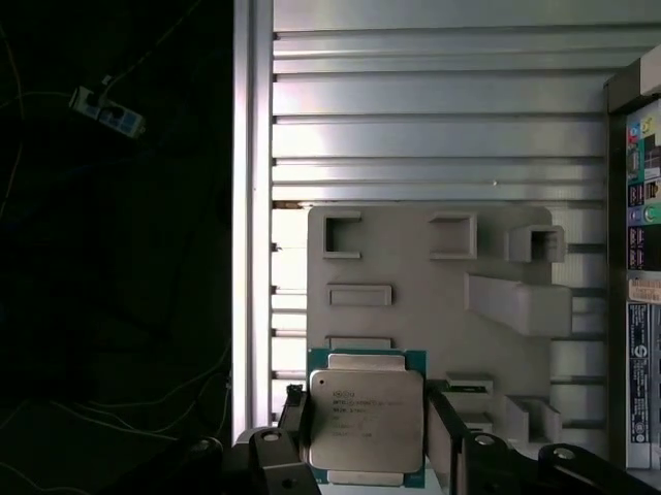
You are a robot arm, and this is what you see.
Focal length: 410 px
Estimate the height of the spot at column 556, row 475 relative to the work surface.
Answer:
272 millimeters.
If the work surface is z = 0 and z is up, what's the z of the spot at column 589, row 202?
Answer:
0 millimeters.
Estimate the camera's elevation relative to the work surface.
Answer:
376 millimeters.
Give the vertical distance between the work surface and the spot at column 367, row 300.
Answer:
15 millimeters.
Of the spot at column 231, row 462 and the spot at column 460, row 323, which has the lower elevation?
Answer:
The spot at column 460, row 323.
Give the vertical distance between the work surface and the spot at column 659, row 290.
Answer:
50 millimeters.
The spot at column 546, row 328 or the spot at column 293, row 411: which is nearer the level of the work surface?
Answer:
The spot at column 546, row 328.
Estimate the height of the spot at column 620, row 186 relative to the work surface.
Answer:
16 millimeters.
